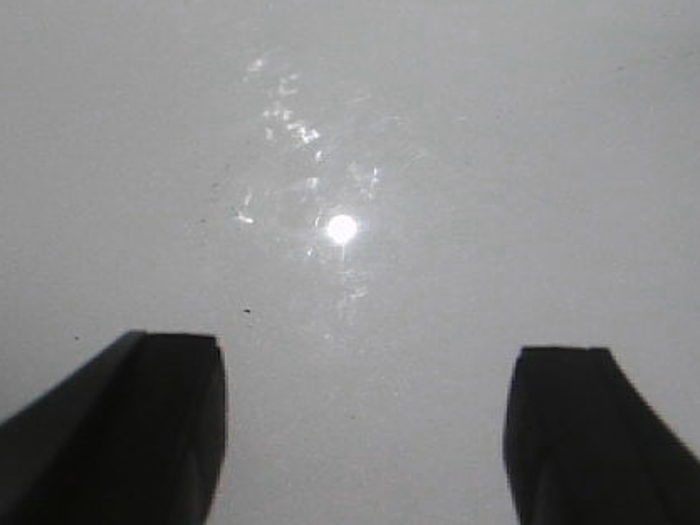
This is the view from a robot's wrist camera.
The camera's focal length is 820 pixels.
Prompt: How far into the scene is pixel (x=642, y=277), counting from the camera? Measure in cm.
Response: 36.8cm.

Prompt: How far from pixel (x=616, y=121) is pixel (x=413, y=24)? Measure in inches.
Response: 4.8in.

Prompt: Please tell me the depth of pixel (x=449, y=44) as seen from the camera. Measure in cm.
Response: 43.9cm.

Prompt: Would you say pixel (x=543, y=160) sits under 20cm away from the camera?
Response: No.

